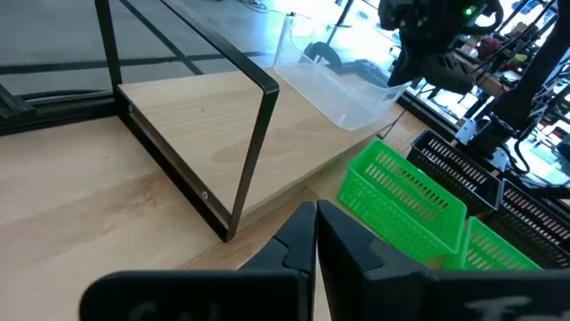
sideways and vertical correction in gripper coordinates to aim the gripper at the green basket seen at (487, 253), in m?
0.252 m right and 0.185 m down

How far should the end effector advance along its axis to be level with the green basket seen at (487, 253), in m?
around 0.217 m

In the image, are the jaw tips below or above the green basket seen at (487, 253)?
above

